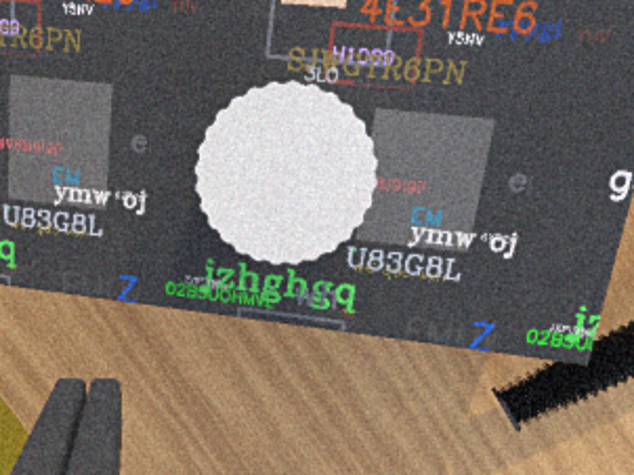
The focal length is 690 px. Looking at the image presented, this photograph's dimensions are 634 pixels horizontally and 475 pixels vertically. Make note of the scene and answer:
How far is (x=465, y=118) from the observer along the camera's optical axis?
0.121 meters

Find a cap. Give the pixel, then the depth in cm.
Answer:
(286, 173), 10.7 cm

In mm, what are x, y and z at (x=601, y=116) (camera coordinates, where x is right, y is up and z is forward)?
(44, 18, 121)

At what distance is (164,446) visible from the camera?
186mm

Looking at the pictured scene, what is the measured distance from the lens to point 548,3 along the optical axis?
0.119 m

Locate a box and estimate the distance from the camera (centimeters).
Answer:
[435, 78], 12.0 centimeters

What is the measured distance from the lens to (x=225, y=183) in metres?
0.107

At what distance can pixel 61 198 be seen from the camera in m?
0.123

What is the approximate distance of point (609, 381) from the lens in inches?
6.38

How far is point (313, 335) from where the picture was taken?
0.180 m

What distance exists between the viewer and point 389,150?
0.401ft
